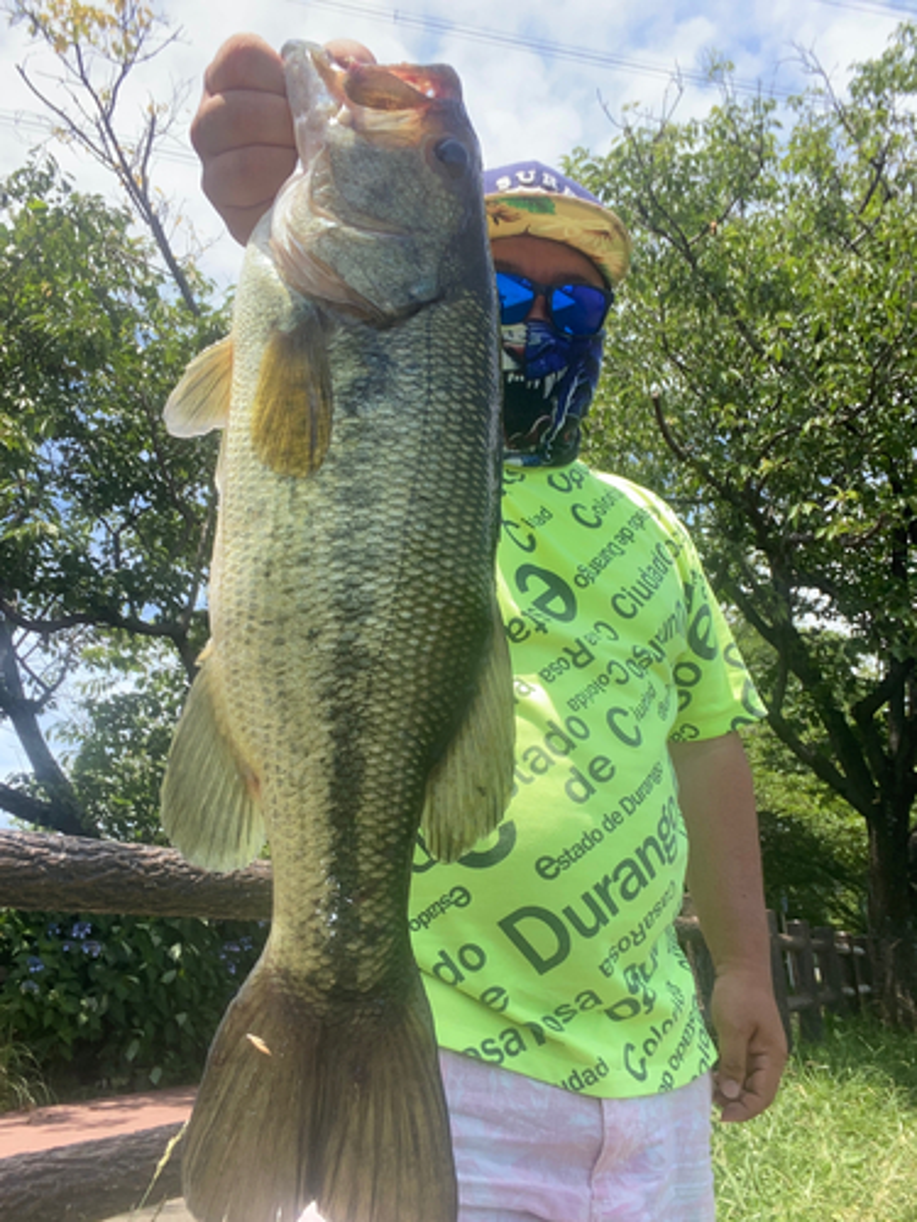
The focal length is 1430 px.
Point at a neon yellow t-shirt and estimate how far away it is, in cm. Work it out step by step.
Location: (588, 800)
Edges: (558, 1083), (617, 482)
Apparent size = √((617 - 558)² + (1083 - 482)²) = 604 px
Actual size ≈ 63.9 cm
Depth = focal length · actual size / apparent size = 1430 · 63.9 / 604 = 151.3 cm
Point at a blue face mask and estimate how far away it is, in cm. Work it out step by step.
Location: (546, 392)
Edges: (536, 465), (553, 328)
Apparent size = √((553 - 536)² + (465 - 328)²) = 138 px
Actual size ≈ 17.1 cm
Depth = focal length · actual size / apparent size = 1430 · 17.1 / 138 = 177.2 cm
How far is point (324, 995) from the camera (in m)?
1.280
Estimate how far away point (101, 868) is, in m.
2.414
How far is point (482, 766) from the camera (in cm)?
134.9
